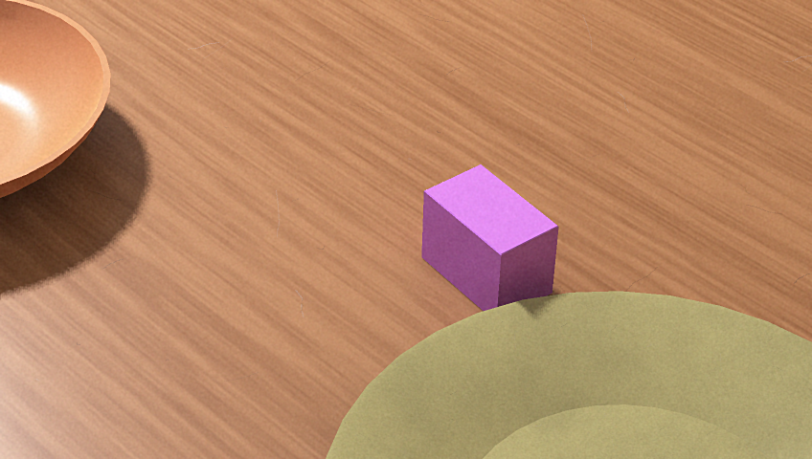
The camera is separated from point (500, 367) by 68.2 cm.
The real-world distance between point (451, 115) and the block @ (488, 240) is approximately 13.2 cm.
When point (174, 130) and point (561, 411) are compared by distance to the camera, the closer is point (561, 411).
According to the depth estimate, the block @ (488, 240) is 70.1 cm from the camera.
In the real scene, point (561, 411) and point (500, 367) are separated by 2.8 cm, point to point.
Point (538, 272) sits 71.7 cm from the camera.
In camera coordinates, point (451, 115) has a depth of 82.0 cm.
